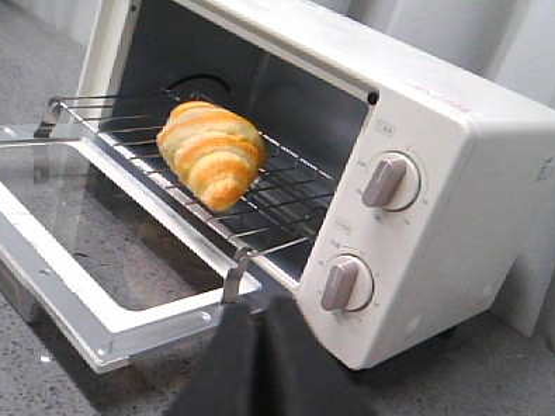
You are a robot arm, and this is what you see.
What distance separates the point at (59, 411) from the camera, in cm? Somewhere near 37.6 cm.
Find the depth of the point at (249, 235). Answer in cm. 57.4 cm.
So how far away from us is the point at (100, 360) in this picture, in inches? Maybe 14.6 in.
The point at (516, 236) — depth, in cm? Around 55.1 cm.
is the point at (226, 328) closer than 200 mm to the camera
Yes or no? Yes.
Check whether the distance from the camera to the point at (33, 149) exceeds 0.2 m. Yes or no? Yes.
